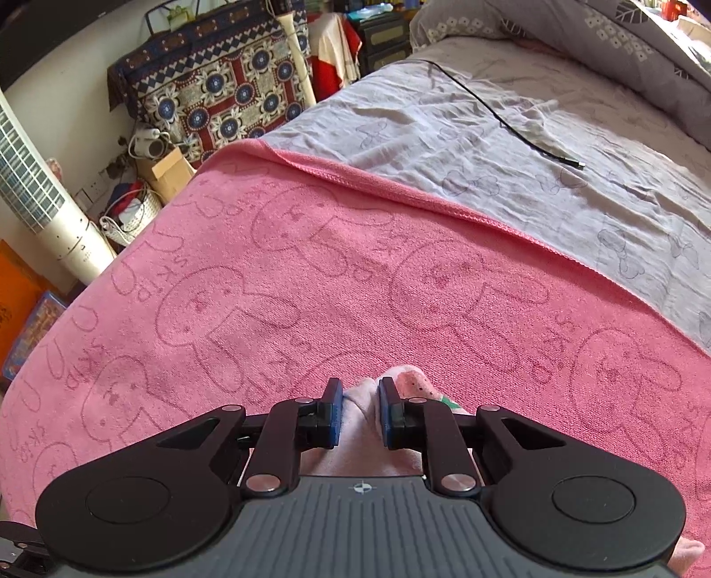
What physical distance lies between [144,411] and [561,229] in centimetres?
34.5

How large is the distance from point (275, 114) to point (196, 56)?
0.437m

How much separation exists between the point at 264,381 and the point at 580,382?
0.195m

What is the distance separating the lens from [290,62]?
1026 millimetres

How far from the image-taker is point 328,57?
1.115 m

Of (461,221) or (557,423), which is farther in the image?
(461,221)

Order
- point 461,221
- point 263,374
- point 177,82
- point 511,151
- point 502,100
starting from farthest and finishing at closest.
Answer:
1. point 177,82
2. point 502,100
3. point 511,151
4. point 461,221
5. point 263,374

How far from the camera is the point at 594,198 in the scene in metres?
0.249

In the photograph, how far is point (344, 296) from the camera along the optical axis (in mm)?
217

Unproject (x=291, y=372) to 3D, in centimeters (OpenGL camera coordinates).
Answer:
(-4.3, -4.0, -19.5)

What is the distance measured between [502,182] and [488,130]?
0.094m

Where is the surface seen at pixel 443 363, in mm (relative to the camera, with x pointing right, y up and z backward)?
(47, -34, -187)

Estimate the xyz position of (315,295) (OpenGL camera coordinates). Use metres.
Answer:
(-0.031, 0.007, -0.220)

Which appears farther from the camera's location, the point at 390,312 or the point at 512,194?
the point at 512,194

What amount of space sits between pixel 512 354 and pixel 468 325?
33 millimetres

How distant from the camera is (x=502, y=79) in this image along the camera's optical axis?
390 millimetres

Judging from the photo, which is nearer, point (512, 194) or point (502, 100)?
point (512, 194)

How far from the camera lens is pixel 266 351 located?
205 mm

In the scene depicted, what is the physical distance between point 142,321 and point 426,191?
0.253m

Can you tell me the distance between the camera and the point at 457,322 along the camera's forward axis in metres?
0.199

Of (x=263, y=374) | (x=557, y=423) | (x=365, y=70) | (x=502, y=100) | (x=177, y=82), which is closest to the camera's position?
(x=557, y=423)

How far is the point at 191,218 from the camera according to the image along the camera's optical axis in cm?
26.5

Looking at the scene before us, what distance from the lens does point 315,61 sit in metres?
1.118
